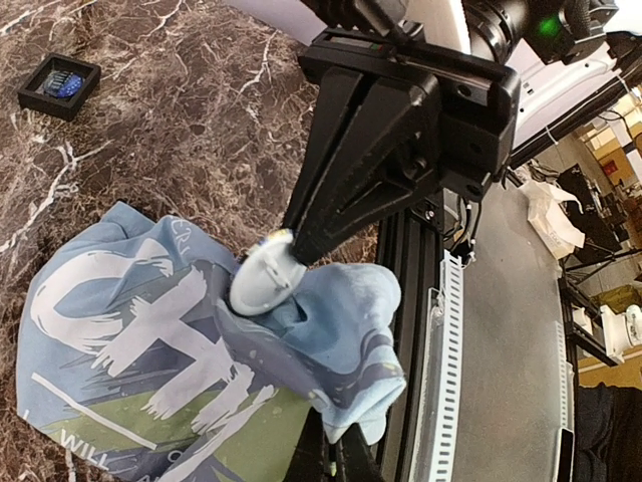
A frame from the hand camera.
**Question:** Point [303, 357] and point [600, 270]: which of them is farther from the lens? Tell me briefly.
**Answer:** Point [600, 270] is further.

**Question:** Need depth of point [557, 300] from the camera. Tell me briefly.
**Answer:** Its depth is about 62.2 cm.

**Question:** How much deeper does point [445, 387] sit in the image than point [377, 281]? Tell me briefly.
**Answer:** Something like 22.0 cm.

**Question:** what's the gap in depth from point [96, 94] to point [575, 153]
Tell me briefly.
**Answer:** Depth difference is 329.4 cm.

